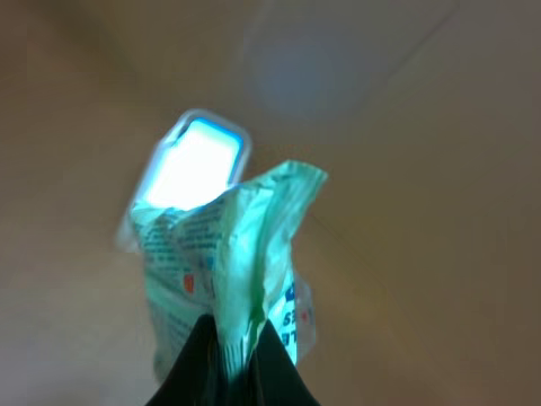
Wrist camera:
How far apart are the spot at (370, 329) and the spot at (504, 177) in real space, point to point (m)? approximately 0.241 m
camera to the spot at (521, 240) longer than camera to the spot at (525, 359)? no
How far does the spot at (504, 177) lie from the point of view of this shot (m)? approximately 0.371 m
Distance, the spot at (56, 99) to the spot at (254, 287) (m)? approximately 0.454 m
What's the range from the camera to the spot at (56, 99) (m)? approximately 0.428 m
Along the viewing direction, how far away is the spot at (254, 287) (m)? approximately 0.086 m
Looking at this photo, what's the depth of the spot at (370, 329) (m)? approximately 0.485 m
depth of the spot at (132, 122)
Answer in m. approximately 0.464 m
